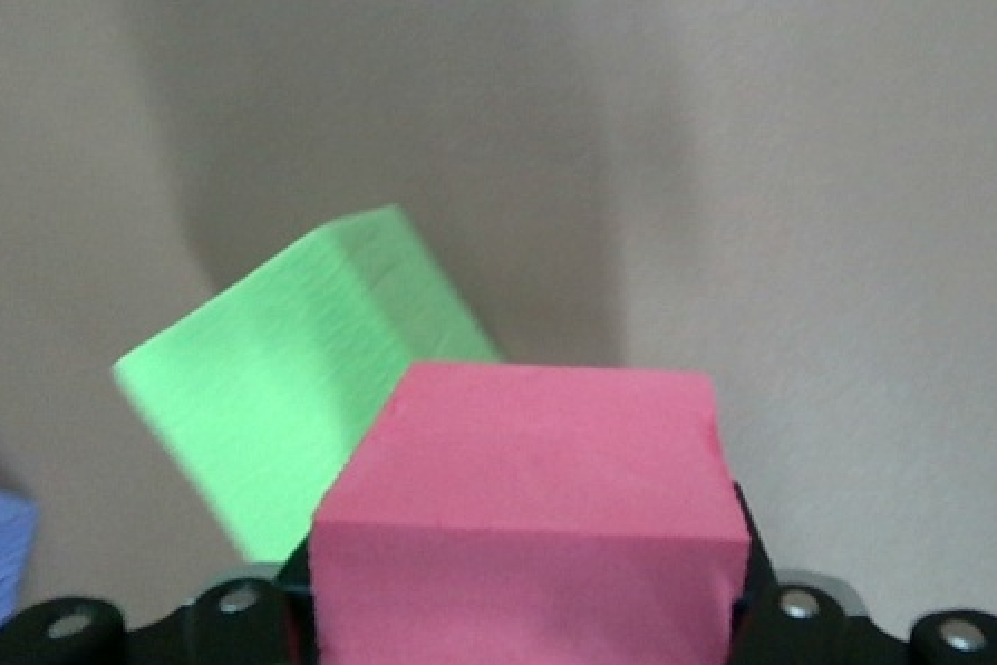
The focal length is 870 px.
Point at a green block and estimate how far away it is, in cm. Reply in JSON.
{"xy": [266, 384], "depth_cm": 18.7}
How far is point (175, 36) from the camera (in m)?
0.242
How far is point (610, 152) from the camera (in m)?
0.239
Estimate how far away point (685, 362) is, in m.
0.244
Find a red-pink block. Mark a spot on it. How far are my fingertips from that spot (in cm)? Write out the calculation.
Where the fingertips would meet: pixel (543, 548), depth ≈ 16.4 cm
Red-pink block: pixel (529, 547), depth ≈ 11.4 cm
Forward = object depth - fingertip depth = 11.4 - 16.4 = -5.0 cm
Right of the fingertips ≈ 0.1 cm
Down from the fingertips ≈ -1.9 cm
Distance = √(forward² + right² + down²) = √((-5.0)² + 0.1² + (-1.9)²) = 5.3 cm
